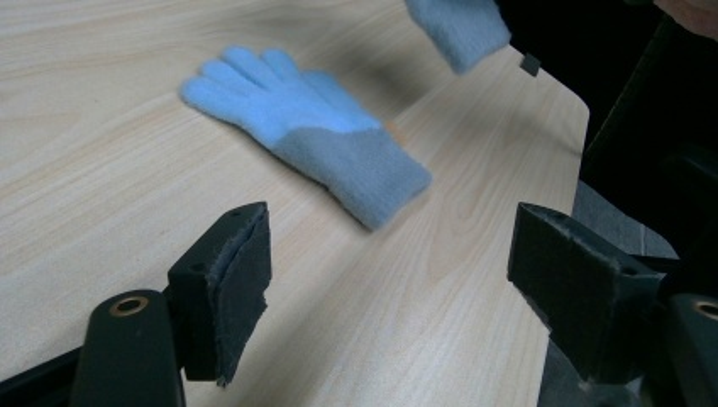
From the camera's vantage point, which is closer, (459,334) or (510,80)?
(459,334)

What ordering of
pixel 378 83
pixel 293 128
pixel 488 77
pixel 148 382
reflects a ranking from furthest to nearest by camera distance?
pixel 488 77 > pixel 378 83 > pixel 293 128 > pixel 148 382

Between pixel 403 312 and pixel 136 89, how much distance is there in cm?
16.5

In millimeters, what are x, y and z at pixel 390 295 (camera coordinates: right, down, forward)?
(14, 42, 166)

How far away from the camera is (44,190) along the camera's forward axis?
0.134 m

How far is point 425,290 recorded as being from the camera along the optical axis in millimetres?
175

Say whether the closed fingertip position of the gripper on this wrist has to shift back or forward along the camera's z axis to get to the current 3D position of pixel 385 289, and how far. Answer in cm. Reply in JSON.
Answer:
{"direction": "forward", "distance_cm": 5.4}

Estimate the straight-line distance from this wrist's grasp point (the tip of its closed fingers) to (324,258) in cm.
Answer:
5.9

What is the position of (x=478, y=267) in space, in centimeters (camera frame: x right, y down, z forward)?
(6.4, 3.4, 19.8)

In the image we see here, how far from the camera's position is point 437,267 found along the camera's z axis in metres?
0.187

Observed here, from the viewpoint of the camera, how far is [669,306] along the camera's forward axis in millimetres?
63

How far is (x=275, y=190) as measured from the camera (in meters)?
0.175

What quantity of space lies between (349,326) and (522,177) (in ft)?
0.607

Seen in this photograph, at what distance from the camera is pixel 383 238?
18.4cm

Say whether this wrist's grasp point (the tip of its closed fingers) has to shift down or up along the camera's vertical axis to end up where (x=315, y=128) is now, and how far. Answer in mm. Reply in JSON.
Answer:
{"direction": "up", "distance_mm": 47}

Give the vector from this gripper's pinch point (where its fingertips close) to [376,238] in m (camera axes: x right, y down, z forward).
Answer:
(-0.001, 0.010, 0.069)

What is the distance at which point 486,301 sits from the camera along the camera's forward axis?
18.7cm

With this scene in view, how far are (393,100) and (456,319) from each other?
0.155 metres

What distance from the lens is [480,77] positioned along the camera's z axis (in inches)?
13.44

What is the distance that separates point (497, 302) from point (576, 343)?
0.118 metres

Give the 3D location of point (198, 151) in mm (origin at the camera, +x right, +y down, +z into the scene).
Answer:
(-75, -24, 170)

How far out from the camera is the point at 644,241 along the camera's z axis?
54.50 inches

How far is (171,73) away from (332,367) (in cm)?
16.6

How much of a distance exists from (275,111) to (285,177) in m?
0.036

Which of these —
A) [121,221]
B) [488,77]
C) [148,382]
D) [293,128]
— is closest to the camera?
[148,382]

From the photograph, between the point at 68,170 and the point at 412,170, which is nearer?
the point at 68,170

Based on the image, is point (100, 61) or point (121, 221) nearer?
point (121, 221)
